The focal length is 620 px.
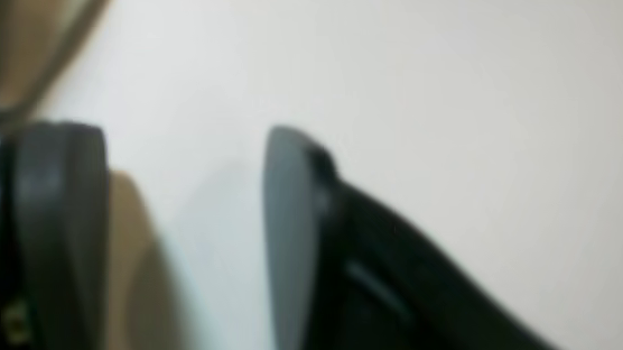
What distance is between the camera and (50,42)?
115 mm

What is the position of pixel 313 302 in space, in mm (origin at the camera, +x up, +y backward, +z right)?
(-17, -85, 0)

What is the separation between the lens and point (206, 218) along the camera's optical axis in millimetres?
114

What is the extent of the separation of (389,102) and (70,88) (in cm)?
6.2

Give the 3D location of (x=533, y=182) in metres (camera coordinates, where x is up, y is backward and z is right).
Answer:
(-0.002, -0.129, 0.041)

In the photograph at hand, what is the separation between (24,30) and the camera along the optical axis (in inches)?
4.48

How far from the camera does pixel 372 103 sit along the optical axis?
0.411 feet

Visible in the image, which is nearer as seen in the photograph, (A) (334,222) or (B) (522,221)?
(A) (334,222)

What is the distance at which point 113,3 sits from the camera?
12.0 cm

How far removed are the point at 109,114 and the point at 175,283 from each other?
0.114 feet

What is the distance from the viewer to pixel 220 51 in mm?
122

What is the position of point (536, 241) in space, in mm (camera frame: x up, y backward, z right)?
(-13, -126, 41)

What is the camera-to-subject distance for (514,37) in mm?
135

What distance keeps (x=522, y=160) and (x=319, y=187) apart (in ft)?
0.19

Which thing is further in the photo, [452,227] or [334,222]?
[452,227]

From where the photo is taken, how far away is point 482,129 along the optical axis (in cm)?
12.9

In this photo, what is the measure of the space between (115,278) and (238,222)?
25 millimetres

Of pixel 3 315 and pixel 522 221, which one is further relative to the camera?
pixel 522 221

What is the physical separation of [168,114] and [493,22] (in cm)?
6.8

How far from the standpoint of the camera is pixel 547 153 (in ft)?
0.43
